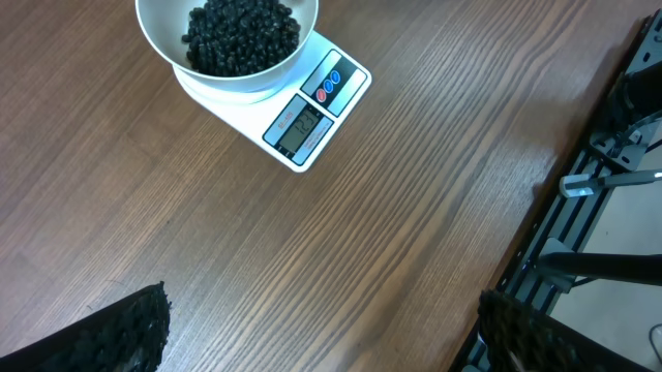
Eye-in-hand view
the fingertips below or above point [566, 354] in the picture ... above
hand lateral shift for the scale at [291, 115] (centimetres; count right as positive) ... -4.7
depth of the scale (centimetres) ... 38.1
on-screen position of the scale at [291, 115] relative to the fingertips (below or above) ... above
